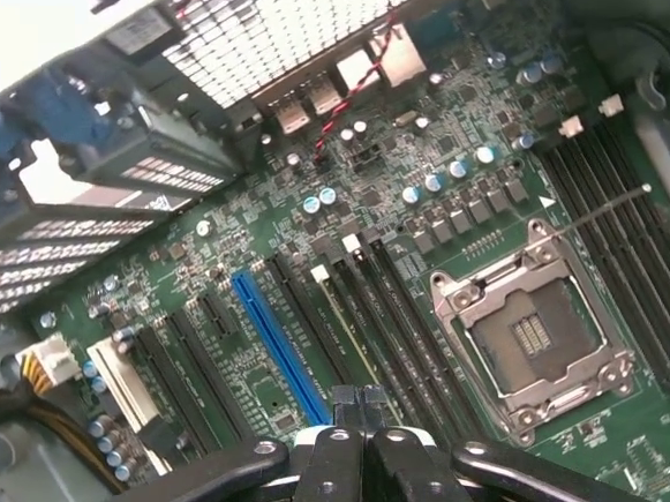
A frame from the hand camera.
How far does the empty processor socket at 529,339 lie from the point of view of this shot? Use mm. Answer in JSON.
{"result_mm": 232}
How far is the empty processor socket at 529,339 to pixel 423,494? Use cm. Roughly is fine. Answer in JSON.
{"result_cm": 17}
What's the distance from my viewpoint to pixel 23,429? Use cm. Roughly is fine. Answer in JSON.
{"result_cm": 21}
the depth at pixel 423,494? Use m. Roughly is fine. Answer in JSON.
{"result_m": 0.08}
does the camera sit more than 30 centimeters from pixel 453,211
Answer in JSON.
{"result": false}
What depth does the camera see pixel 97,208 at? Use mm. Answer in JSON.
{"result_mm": 163}
